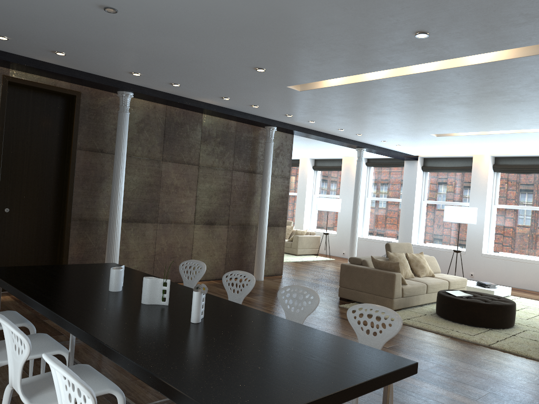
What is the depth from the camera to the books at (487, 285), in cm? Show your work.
Edge pixels: (476, 283), (496, 286)
Real span across the line of sight ~ 38.5 cm
Span in the image = sqrt((496 - 476)**2 + (286 - 283)**2) = 20 px
Focal length ~ 470 px
Distance from the camera = focal length * real span / span in the image = 470 * 38.5 / 20 = 904.8 cm
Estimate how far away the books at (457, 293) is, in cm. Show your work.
Edge pixels: (446, 292), (472, 295)
Real span across the line of sight ~ 38.5 cm
Span in the image = sqrt((472 - 446)**2 + (295 - 292)**2) = 26 px
Distance from the camera = focal length * real span / span in the image = 470 * 38.5 / 26 = 696.0 cm
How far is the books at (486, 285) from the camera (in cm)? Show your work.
Edge pixels: (476, 284), (496, 287)
Real span across the line of sight ~ 38.9 cm
Span in the image = sqrt((496 - 476)**2 + (287 - 284)**2) = 20 px
Distance from the camera = focal length * real span / span in the image = 470 * 38.9 / 20 = 914.1 cm
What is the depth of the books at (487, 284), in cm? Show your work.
Edge pixels: (476, 283), (496, 285)
Real span across the line of sight ~ 39.7 cm
Span in the image = sqrt((496 - 476)**2 + (285 - 283)**2) = 20 px
Distance from the camera = focal length * real span / span in the image = 470 * 39.7 / 20 = 933.0 cm
